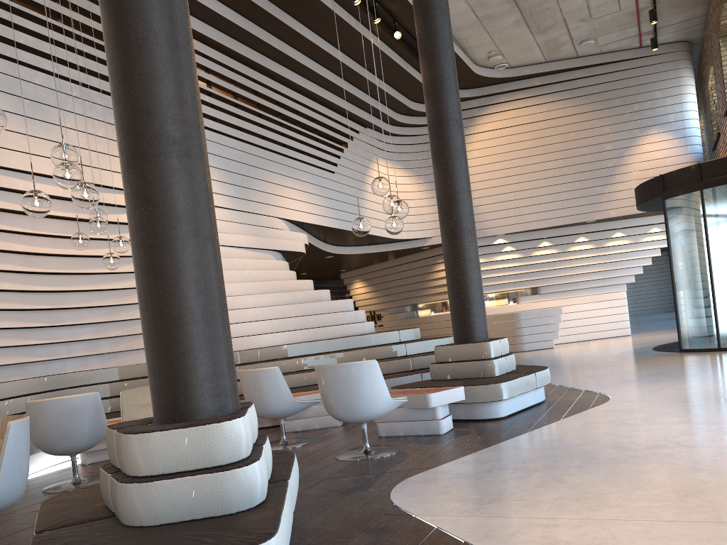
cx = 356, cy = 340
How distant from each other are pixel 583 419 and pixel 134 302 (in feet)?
16.8

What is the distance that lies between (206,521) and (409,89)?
12.2 metres

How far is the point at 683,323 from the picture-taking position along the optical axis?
966 centimetres

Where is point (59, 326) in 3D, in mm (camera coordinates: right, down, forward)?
(-3301, -149, 6958)

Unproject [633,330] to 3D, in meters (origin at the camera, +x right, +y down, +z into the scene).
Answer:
(7.58, -0.27, 17.11)

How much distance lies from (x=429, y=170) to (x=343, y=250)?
108 inches

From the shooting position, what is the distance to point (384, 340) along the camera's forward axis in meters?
8.48

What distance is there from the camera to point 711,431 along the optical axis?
170 inches

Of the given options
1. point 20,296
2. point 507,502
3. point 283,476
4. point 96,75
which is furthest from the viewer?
point 96,75

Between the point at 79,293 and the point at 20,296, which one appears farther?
the point at 79,293

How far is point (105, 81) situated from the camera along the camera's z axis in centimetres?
695

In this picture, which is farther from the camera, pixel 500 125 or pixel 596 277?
pixel 596 277

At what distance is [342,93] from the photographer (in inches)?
462

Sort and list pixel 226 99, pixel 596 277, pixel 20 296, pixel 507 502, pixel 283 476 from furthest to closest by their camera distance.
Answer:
pixel 596 277 → pixel 226 99 → pixel 20 296 → pixel 507 502 → pixel 283 476

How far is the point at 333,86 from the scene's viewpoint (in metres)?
11.3

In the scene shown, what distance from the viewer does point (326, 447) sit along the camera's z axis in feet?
18.1

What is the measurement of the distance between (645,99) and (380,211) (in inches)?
241

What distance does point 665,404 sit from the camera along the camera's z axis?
5.50 meters

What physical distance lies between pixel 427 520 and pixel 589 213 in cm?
1212

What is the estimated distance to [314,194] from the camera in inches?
431

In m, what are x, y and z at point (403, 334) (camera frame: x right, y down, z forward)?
(0.65, -0.08, 8.58)

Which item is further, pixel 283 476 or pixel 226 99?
pixel 226 99

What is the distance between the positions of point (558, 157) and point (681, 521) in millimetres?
12440
